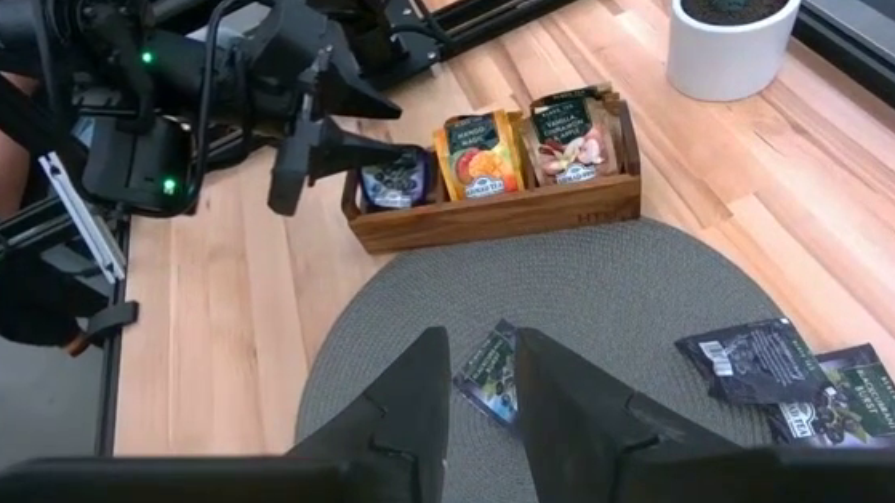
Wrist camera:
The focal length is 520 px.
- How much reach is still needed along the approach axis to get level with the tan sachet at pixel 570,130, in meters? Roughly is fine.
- Approximately 0.32 meters.
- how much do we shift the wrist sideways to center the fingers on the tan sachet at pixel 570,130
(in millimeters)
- 95 millimeters right or so.
